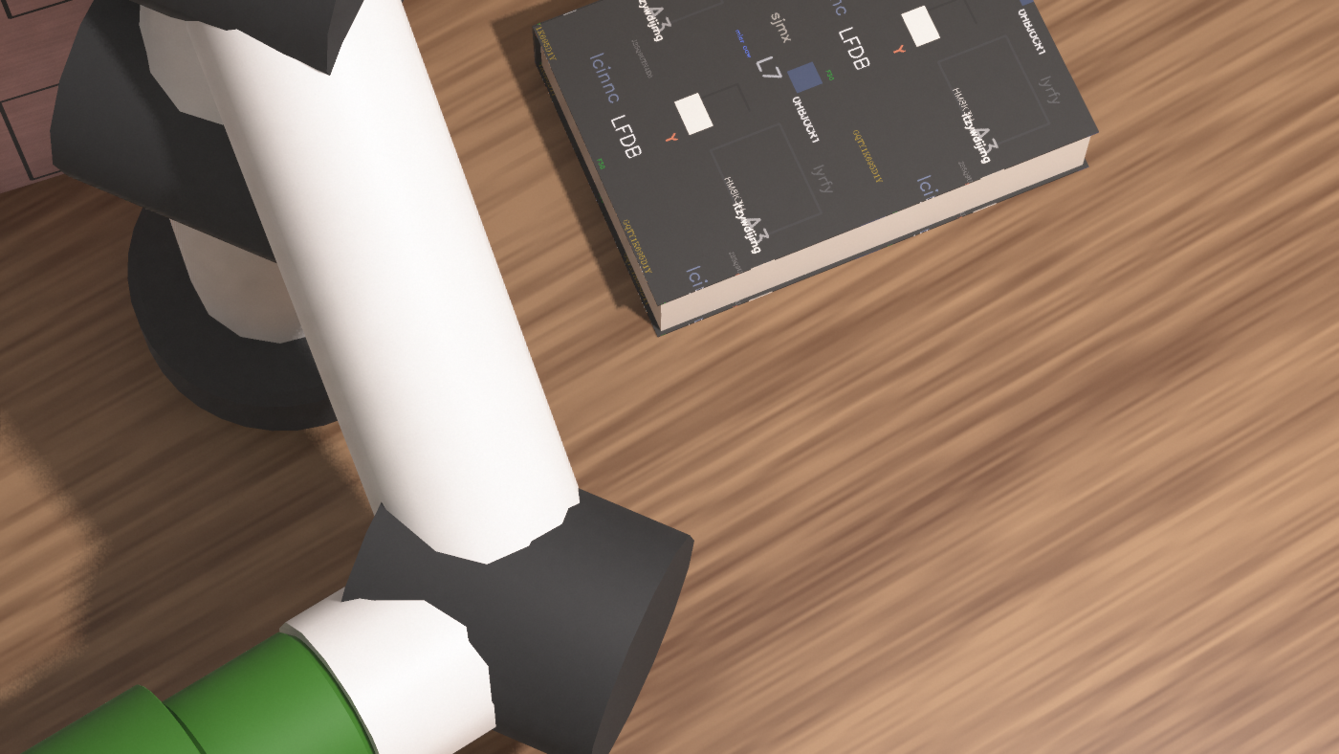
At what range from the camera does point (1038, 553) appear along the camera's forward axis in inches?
51.29

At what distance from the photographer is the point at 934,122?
1.322m

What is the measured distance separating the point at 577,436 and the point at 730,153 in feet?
0.388

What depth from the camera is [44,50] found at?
1.253 m

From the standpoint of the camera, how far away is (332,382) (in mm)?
1132

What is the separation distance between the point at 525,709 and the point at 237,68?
0.223 meters

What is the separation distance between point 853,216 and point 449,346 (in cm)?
24.2

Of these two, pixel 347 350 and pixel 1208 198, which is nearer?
pixel 347 350

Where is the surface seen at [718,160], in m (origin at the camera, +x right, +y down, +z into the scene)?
(0.018, -0.080, 1.317)

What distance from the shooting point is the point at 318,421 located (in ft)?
4.294

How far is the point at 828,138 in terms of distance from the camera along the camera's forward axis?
1320 millimetres

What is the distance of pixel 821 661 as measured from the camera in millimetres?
1289

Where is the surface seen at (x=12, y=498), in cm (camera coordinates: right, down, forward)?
(-24.0, 4.5, 130.9)

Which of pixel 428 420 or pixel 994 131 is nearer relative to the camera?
pixel 428 420

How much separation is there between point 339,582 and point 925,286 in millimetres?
244

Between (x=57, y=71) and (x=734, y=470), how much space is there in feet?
0.928

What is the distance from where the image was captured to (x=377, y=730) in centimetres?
112.4

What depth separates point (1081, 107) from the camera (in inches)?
52.14

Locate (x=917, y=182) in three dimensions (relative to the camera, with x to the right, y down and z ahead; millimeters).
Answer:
(91, -71, 1314)

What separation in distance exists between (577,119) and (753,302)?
0.311 feet
